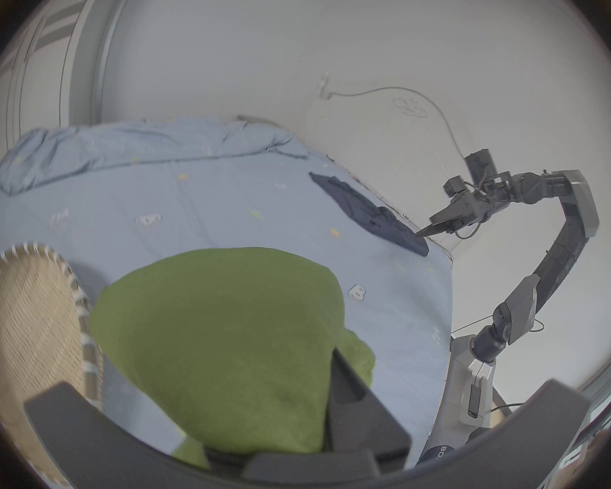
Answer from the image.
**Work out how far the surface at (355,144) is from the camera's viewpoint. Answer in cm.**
I'd say 103.6 centimetres.

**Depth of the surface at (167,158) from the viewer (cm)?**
Roughly 42.7 centimetres from the viewpoint.

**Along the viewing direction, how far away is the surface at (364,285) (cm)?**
It's roughly 39.1 centimetres from the lens.

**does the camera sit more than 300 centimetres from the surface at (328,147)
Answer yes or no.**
No.

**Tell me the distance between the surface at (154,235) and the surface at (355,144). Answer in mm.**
Around 1171 millimetres, point to point.

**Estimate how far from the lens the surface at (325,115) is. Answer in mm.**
1112 millimetres or so.

